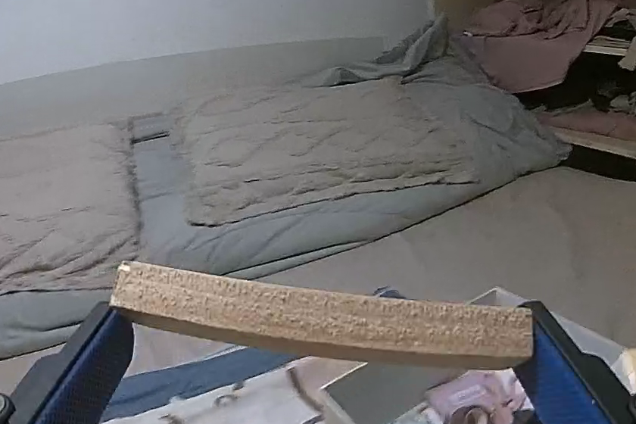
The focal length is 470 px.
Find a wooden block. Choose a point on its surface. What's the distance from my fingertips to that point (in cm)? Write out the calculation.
Where the fingertips would meet: pixel (314, 298), depth ≈ 13.1 cm
Wooden block: pixel (241, 311), depth ≈ 9.7 cm
Ahead = object depth − fingertip depth = 9.7 − 13.1 = -3.4 cm
Right of the fingertips ≈ -1.6 cm
Down from the fingertips ≈ -0.6 cm
Total distance = √(ahead² + right² + down²) = √((-3.4)² + (-1.6)² + (-0.6)²) = 3.8 cm
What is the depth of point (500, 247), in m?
0.87
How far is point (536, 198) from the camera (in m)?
1.04
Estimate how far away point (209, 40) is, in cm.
117.5
